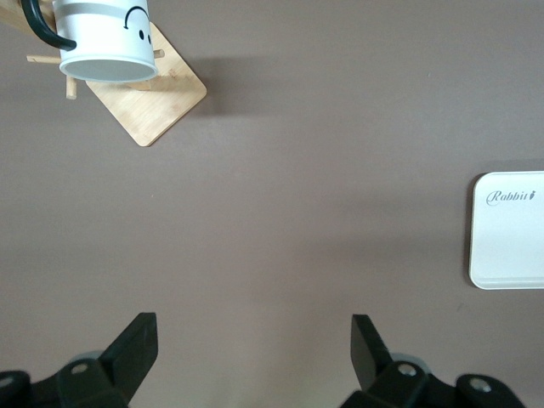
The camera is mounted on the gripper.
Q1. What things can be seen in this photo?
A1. A mug on a wooden rack, a white item with rounded corners and lettering, and black gripper fingers are in view.

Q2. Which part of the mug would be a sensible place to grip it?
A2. By its dark handle

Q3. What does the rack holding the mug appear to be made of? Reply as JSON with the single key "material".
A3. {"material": "wood"}

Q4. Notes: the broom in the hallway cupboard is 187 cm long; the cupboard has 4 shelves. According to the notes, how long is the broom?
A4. The broom is 187 cm long.

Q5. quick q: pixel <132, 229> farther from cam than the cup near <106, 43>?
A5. yep

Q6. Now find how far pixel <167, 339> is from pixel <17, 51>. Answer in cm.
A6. around 60.0 centimetres

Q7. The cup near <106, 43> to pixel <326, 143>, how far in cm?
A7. around 38.5 centimetres

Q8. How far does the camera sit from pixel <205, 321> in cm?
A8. around 64.8 centimetres

